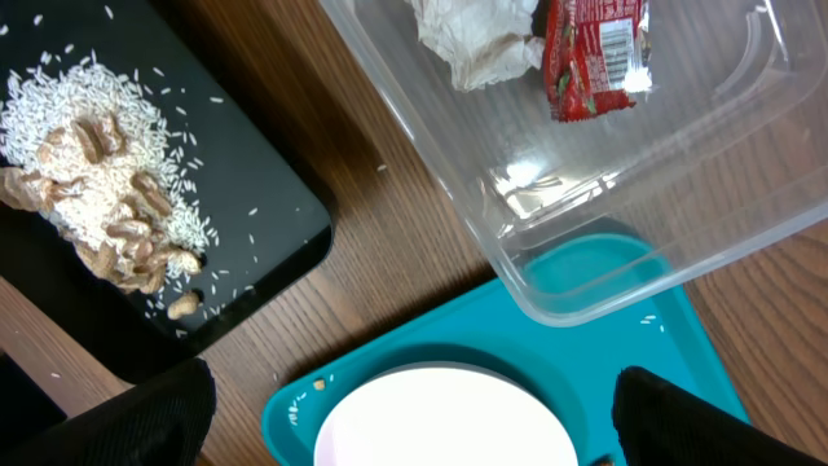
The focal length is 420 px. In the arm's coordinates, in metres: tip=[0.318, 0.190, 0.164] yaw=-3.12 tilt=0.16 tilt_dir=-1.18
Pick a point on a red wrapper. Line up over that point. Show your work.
Red wrapper: at (597, 53)
Going straight down, the gripper lands at: (430, 202)
Error right in the image ≈ 0.080 m
Error up in the image ≈ 0.084 m
Image right, in the arm's axes = (cos(yaw), sin(yaw)) = (cos(-3.12), sin(-3.12)) = (-1.000, -0.022)
Image up, in the arm's axes = (-sin(yaw), cos(yaw)) = (0.022, -1.000)
Move = error right * image right + error up * image up = 0.080 * (-1.000, -0.022) + 0.084 * (0.022, -1.000) = (-0.078, -0.086) m
Target = tip + move = (0.318, 0.190) + (-0.078, -0.086) = (0.240, 0.104) m
Distance to move = sqrt((-0.078)^2 + (-0.086)^2) = 0.116 m
Lined up before the move (within 0.02 m)? 0.116 >= 0.02, so no
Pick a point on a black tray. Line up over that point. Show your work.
Black tray: at (246, 180)
Going straight down, the gripper lands at: (430, 202)
Error right in the image ≈ -0.114 m
Error up in the image ≈ 0.012 m
Image right, in the arm's axes = (cos(yaw), sin(yaw)) = (cos(-3.12), sin(-3.12)) = (-1.000, -0.022)
Image up, in the arm's axes = (-sin(yaw), cos(yaw)) = (0.022, -1.000)
Move = error right * image right + error up * image up = -0.114 * (-1.000, -0.022) + 0.012 * (0.022, -1.000) = (0.114, -0.009) m
Target = tip + move = (0.318, 0.190) + (0.114, -0.009) = (0.432, 0.181) m
Distance to move = sqrt(0.114^2 + (-0.009)^2) = 0.114 m
Lined up before the move (within 0.02 m)? 0.114 >= 0.02, so no
